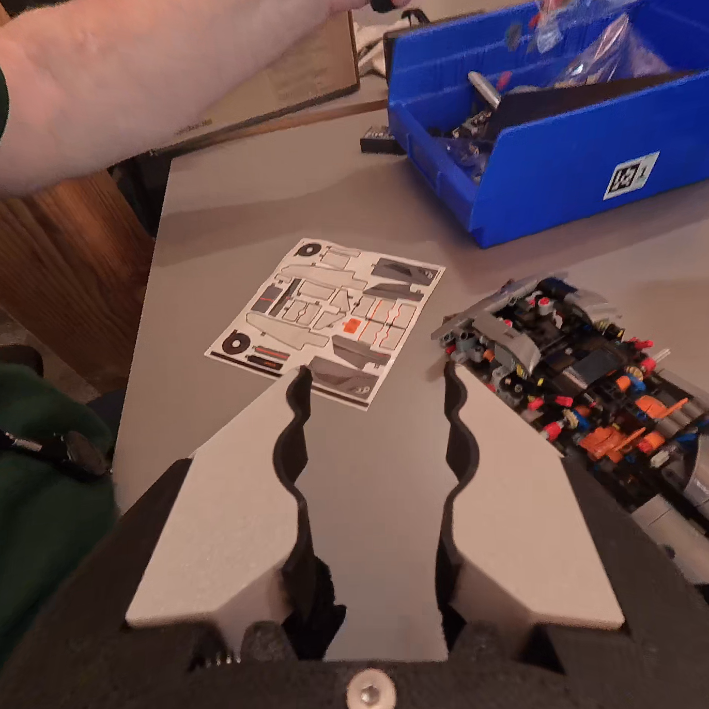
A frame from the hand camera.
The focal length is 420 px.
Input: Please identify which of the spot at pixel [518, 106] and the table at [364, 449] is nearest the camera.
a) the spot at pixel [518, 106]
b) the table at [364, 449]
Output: b)
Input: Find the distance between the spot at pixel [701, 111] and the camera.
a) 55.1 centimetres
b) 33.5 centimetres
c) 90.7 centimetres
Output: b)
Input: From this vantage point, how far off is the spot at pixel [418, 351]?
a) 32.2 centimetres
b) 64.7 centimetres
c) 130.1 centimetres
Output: a)
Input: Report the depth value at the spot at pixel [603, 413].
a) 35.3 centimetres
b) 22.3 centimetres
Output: b)
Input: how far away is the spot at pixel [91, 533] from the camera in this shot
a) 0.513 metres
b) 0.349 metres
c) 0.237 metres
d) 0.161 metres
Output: c)
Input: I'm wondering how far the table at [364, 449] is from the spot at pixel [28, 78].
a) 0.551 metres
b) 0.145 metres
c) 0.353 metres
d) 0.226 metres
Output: c)
